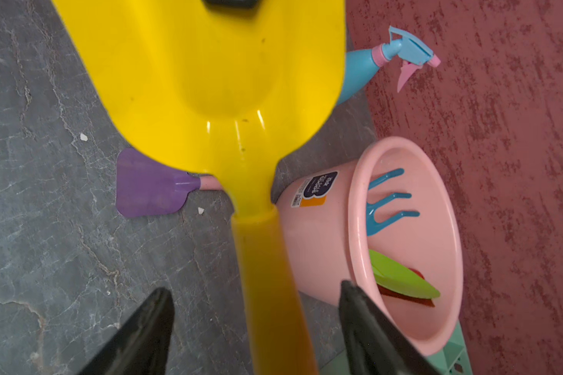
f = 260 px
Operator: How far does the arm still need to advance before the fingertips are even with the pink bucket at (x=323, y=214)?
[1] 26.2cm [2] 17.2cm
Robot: 2
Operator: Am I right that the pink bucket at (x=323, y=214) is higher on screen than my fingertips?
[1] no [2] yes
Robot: 2
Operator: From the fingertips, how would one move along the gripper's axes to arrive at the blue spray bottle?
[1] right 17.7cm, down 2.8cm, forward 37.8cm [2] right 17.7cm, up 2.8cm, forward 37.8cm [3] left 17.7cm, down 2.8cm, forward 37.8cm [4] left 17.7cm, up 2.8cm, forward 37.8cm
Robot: 2
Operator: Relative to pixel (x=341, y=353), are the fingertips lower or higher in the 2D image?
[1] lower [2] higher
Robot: 2
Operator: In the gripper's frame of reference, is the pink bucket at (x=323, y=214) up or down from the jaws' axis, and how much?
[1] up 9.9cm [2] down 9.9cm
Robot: 2
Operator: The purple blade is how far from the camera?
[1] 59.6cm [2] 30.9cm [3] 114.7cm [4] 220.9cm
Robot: 2
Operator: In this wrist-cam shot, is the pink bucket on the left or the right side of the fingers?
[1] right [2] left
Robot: 1
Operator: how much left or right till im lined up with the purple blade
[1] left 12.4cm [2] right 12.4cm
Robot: 1
